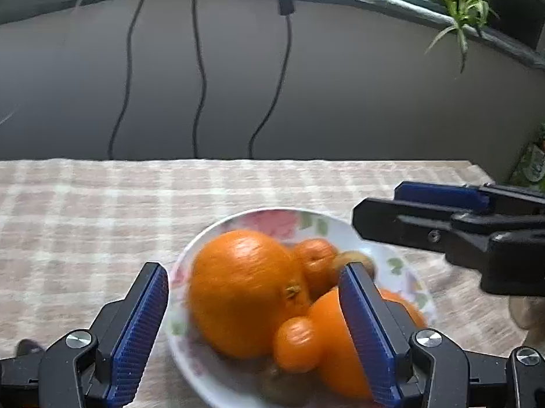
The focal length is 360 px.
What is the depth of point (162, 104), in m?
0.46
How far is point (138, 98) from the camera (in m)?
0.45
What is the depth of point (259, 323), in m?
0.17
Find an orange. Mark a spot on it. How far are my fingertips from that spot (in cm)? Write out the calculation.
Where the fingertips would meet: at (253, 269), depth ≈ 13.1 cm
Orange: at (246, 279), depth ≈ 17.2 cm
Ahead = object depth − fingertip depth = 17.2 − 13.1 = 4.1 cm
Right of the fingertips ≈ -0.3 cm
Down from the fingertips ≈ 1.6 cm
Distance = √(ahead² + right² + down²) = √(4.1² + (-0.3)² + 1.6²) = 4.4 cm
